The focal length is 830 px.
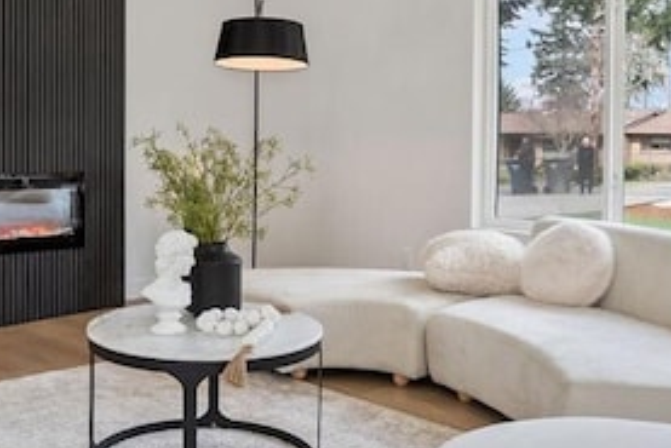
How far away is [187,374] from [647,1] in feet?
11.4

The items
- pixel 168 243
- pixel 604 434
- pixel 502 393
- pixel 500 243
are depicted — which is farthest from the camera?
pixel 500 243

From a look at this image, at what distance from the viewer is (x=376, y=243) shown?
227 inches

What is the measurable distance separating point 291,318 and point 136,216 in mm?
2784

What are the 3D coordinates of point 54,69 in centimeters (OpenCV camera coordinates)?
(-175, -96, 490)

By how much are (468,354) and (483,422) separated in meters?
0.27

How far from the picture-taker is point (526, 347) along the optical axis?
133 inches

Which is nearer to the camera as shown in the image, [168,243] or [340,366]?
[168,243]

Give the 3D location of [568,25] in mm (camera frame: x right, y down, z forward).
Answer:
(1347, -1173, 4939)

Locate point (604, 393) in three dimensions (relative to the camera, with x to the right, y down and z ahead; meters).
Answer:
(0.90, 0.56, 3.03)

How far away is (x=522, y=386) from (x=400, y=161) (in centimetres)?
242

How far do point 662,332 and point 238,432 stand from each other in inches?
68.0

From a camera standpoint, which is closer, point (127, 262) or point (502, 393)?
point (502, 393)

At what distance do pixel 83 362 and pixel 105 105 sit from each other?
185 centimetres

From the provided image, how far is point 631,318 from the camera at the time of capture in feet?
12.5

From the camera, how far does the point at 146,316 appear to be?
3.00 meters

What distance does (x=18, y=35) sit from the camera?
4.68 metres

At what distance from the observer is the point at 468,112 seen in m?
5.18

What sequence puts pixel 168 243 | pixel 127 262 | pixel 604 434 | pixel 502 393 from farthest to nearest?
pixel 127 262, pixel 502 393, pixel 168 243, pixel 604 434

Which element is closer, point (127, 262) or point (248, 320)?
point (248, 320)

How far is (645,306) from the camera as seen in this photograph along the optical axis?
381 centimetres

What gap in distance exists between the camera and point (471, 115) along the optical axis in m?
5.18

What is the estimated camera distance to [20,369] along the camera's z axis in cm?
393
